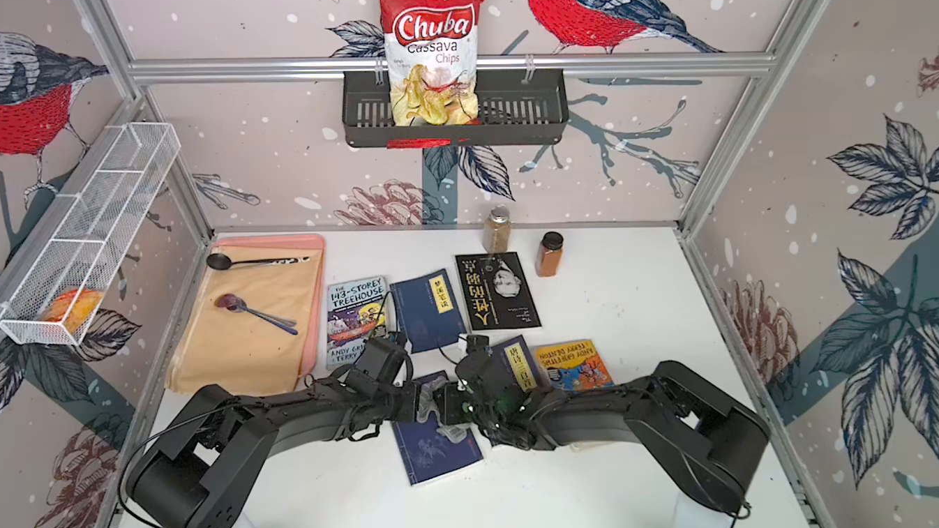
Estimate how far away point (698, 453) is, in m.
0.48
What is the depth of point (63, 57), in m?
0.81
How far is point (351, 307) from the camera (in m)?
1.06
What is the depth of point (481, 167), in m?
1.18
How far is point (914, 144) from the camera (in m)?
0.70
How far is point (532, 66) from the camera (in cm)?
91.9
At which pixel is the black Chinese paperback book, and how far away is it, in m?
(497, 295), 1.085 m
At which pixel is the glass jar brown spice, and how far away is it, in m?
(498, 224), 1.119 m
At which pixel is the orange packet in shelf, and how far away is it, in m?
(81, 306), 0.688 m
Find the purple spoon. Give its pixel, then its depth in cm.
(229, 301), 109.0 cm
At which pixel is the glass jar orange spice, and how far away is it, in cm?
(549, 254), 108.3 cm
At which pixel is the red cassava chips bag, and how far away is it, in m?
(430, 30), 0.830 m
